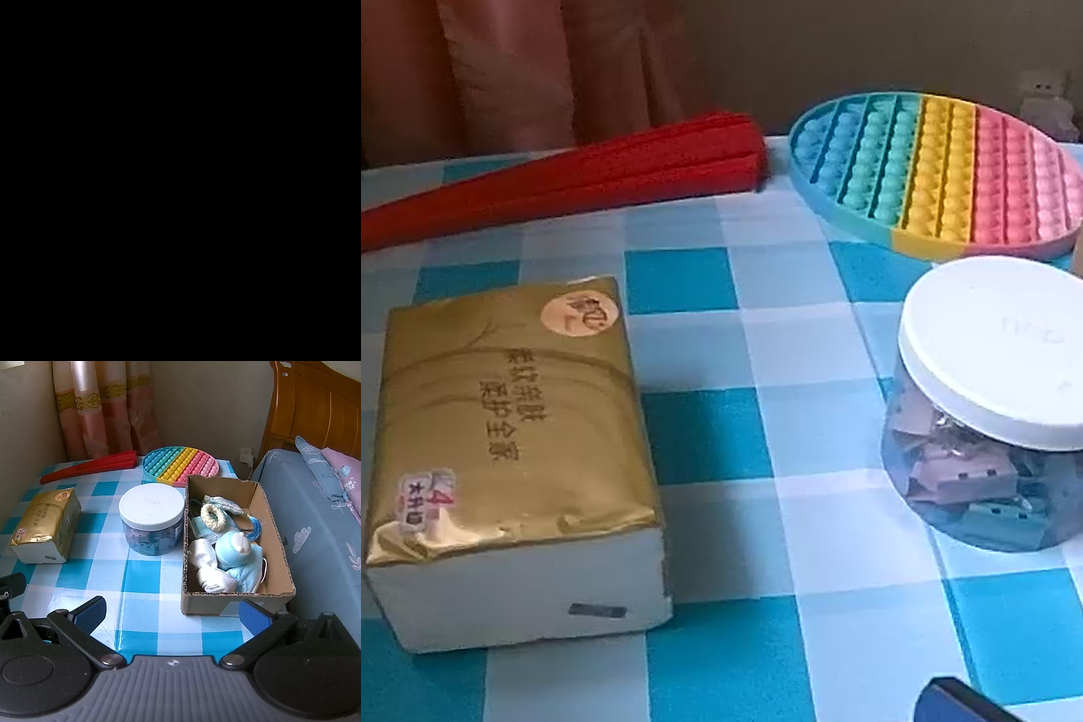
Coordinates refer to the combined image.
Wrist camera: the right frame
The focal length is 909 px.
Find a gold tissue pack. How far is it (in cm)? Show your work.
Pixel: (514, 458)
Edge pixels: (372, 478), (650, 452)
Size in the image = sqrt((650 - 372)^2 + (478 - 452)^2) = 279 px
Real size: about 9.0 cm
Depth = focal length * real size / size in the image = 909 * 9.0 / 279 = 29.3 cm
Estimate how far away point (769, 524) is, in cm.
33.9
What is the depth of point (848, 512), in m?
0.341
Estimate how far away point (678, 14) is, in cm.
104.5
